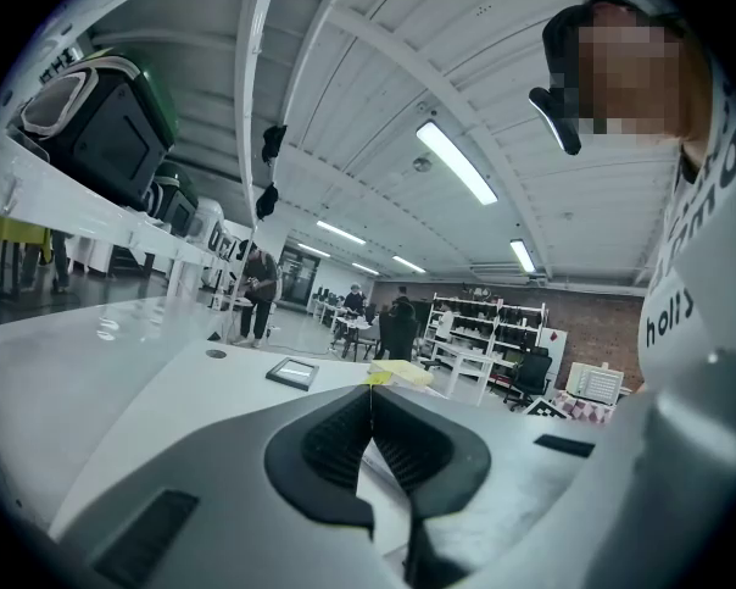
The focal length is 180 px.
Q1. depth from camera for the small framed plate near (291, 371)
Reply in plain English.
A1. Along the camera's viewing axis, the small framed plate near (291, 371) is 46.2 centimeters out.

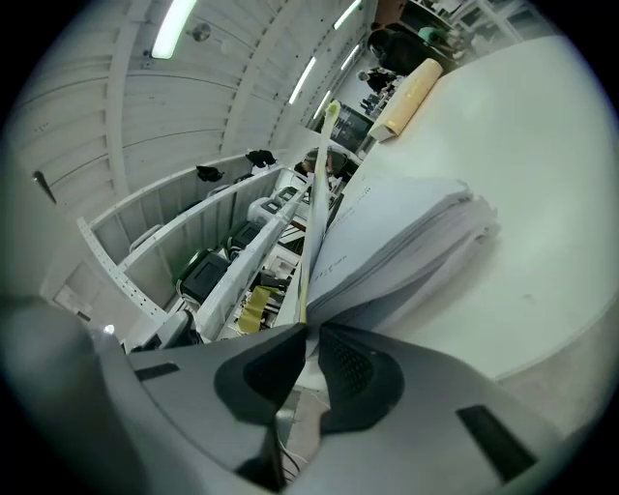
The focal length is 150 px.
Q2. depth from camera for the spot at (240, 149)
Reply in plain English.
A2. Along the camera's viewing axis, the spot at (240, 149) is 252.4 centimeters out.

